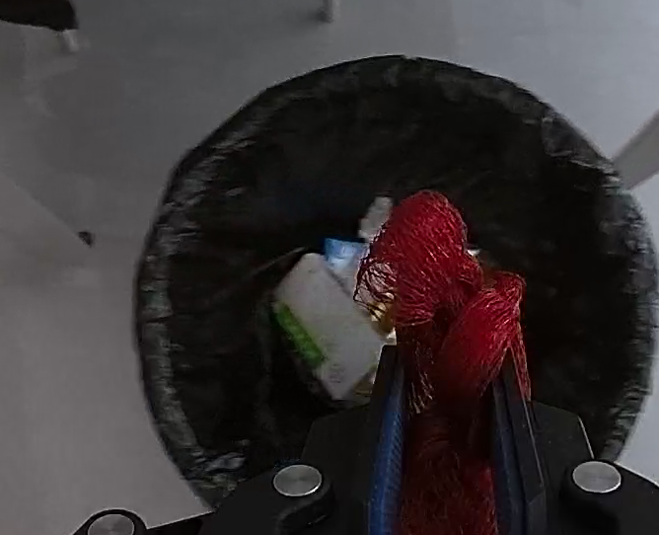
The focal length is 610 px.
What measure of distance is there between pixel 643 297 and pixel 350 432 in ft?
0.86

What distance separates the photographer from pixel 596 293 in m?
0.33

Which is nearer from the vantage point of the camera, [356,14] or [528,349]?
[528,349]

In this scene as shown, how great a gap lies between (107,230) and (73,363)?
19.6cm

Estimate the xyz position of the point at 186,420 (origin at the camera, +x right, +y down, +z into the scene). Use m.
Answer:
(-0.076, 0.080, 0.306)

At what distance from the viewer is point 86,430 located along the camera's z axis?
812 millimetres

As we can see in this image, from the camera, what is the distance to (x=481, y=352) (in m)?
0.11

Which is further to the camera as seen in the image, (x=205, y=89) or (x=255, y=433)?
(x=205, y=89)

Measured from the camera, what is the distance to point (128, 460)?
31.84 inches

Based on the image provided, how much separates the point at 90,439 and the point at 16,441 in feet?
0.43

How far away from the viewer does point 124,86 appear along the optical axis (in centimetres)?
85.2

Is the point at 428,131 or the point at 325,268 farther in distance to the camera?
the point at 325,268

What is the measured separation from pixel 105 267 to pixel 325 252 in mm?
449

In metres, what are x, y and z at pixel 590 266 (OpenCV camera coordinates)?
(0.151, 0.000, 0.331)

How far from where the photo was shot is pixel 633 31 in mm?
863

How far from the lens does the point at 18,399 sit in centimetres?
81.6

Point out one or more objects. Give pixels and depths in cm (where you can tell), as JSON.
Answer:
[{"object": "carton", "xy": [326, 326], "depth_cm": 49.1}, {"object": "red net", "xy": [449, 286]}]

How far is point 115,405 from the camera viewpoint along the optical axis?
32.09 inches
